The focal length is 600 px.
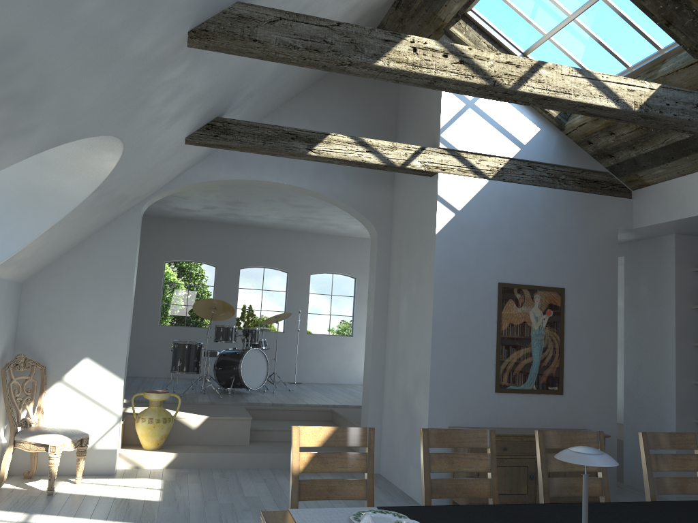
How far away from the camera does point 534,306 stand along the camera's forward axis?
5.92 meters

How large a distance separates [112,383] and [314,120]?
3524 millimetres

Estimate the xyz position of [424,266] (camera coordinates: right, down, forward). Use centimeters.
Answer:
(74, 5, 593)

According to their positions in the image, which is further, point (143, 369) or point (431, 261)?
point (143, 369)

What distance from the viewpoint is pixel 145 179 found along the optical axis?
18.2 feet

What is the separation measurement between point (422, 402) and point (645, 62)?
3.58 metres

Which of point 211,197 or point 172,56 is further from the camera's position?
point 211,197

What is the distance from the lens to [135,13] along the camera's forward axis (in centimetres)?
274

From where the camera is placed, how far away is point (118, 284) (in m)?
6.11

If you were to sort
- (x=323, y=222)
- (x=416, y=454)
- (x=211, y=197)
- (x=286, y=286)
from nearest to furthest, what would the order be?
(x=416, y=454) → (x=211, y=197) → (x=323, y=222) → (x=286, y=286)

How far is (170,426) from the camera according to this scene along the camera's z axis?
6487 millimetres

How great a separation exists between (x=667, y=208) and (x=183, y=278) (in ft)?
27.4

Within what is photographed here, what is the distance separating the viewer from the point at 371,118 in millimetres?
7027

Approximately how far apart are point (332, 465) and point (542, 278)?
349 cm

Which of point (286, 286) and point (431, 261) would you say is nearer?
point (431, 261)

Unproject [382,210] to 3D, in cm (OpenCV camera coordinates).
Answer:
(38, -59, 695)

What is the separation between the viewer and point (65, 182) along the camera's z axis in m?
4.67

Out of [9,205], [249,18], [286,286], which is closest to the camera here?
[249,18]

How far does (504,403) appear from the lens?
574 cm

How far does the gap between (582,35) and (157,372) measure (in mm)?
8870

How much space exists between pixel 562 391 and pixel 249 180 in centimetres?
391

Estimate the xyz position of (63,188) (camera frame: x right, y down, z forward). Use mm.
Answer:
(-2227, -565, 4707)

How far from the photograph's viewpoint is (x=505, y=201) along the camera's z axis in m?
5.95
